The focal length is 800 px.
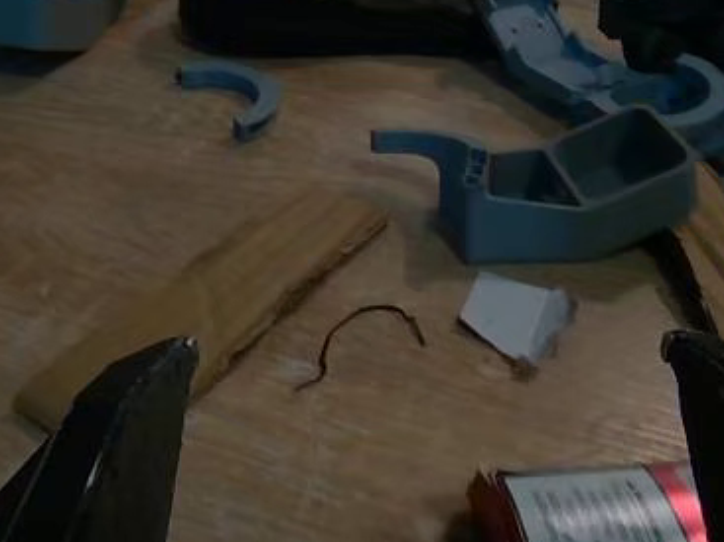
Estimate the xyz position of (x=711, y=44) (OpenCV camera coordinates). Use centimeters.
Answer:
(17.9, -11.6, 41.0)

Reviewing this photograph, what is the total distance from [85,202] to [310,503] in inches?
6.64

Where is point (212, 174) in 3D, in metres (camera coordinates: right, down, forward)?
(-0.066, -0.042, 0.356)

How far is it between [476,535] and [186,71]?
0.28 meters

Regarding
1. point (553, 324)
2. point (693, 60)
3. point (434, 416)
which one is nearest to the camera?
point (434, 416)

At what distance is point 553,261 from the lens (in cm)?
32.7

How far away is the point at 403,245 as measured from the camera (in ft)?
1.08

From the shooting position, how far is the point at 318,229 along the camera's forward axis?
12.67 inches

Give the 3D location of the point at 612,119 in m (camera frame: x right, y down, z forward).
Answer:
(0.106, -0.065, 0.342)

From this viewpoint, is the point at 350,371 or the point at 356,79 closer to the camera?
the point at 350,371

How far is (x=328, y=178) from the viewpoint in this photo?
1.185 ft

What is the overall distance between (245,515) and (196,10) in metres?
0.30

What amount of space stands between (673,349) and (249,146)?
0.963 feet

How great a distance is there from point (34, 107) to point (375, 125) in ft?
0.54

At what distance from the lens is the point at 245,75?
0.41 meters

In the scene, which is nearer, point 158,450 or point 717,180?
point 158,450

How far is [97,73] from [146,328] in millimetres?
201

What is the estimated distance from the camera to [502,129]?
16.13 inches

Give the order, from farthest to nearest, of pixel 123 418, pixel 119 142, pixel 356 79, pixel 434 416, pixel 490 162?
1. pixel 356 79
2. pixel 119 142
3. pixel 490 162
4. pixel 434 416
5. pixel 123 418

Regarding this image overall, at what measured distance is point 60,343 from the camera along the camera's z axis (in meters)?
0.27

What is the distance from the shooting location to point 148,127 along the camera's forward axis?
0.38 metres

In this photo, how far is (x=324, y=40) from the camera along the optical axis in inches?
17.57

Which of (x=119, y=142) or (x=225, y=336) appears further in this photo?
(x=119, y=142)
